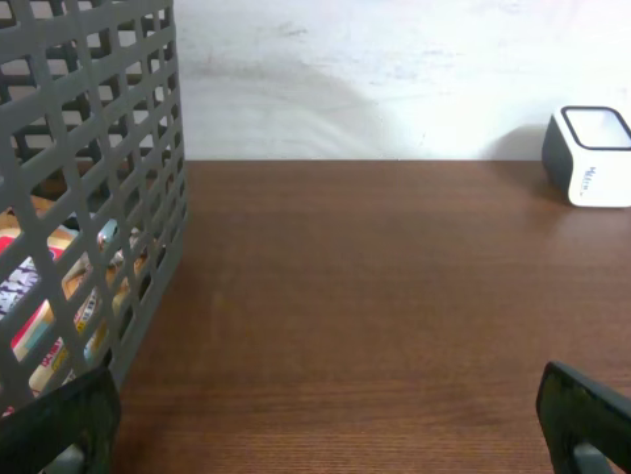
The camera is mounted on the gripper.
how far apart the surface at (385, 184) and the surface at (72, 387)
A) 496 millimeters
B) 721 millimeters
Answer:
A) 496 millimeters
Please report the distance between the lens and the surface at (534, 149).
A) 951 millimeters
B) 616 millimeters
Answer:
B) 616 millimeters
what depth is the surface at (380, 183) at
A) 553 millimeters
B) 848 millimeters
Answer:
A) 553 millimeters
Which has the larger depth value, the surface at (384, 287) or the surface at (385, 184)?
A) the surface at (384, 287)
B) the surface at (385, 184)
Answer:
B) the surface at (385, 184)
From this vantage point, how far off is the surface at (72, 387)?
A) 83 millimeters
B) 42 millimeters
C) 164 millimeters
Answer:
A) 83 millimeters
